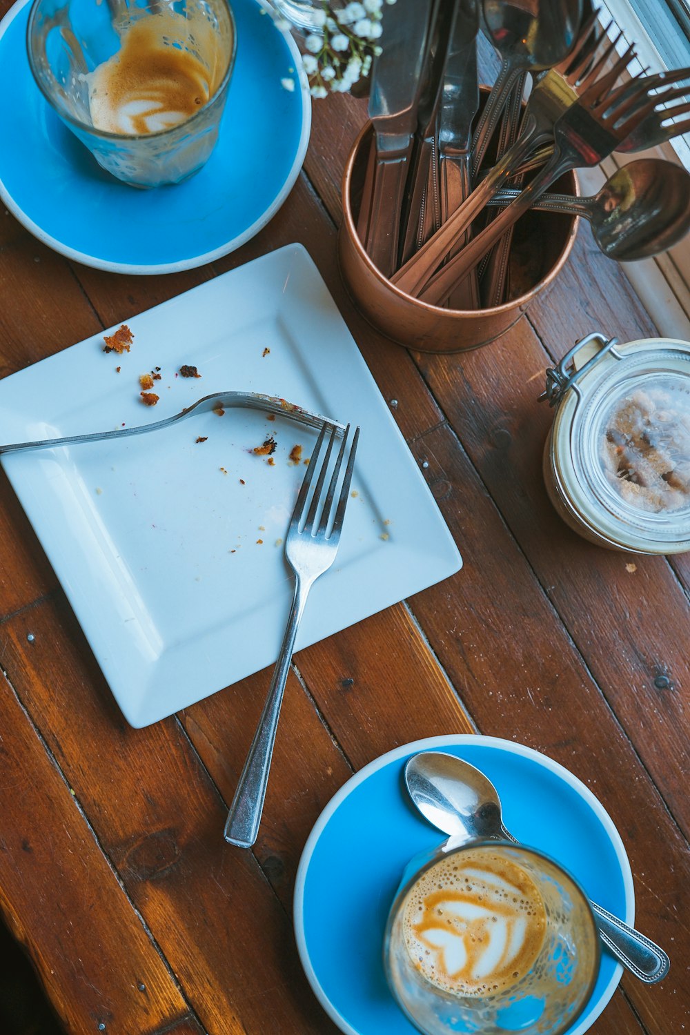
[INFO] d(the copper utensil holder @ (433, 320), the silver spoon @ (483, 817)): 8.0 in.
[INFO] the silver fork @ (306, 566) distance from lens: 17.6 in.
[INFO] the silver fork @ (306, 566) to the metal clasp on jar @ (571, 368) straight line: 5.6 in.
